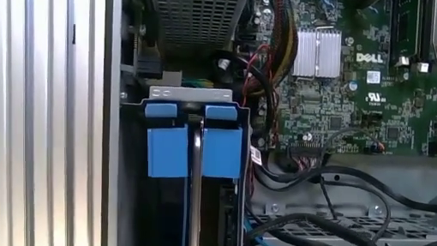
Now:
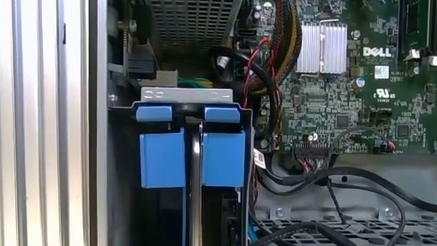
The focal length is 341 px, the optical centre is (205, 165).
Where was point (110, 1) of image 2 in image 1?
[123, 7]
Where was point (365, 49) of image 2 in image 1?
[358, 55]
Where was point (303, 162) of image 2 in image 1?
[298, 160]
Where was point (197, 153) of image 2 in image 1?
[198, 147]
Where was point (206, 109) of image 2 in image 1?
[207, 107]
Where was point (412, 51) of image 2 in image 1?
[402, 57]
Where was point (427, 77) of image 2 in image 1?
[416, 83]
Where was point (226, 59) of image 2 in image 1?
[227, 62]
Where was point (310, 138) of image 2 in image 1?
[305, 138]
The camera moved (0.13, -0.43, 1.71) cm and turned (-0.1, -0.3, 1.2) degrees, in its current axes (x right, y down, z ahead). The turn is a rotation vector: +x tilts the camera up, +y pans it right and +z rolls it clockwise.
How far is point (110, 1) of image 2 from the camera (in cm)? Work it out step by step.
Same point in image 1: (123, 7)
Lens distortion: small
Without the rotation = (123, 7) rotated by (0.1, 0.3, -1.2) degrees = (122, 8)
Disparity in x = 122 − 110 = 12 px
Pixels from centre = 122 − 205 = -83 px
Depth = (focal length × move right − pixels from centre × move ahead) / disparity = (341 × 0.13 − (-83) × 1.71) / 12 = (44.33 − (-141.93)) / 12 = 186.26 / 12 = 15.5 cm
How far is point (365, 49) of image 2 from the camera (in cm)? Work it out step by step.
Same point in image 1: (358, 55)
Lens distortion: small
Without the rotation = (358, 55) rotated by (0.1, 0.3, -1.2) degrees = (358, 51)
Disparity in x = 358 − 365 = -7 px, too small to triangulate
Depth by eye ≈ 30.3 cm
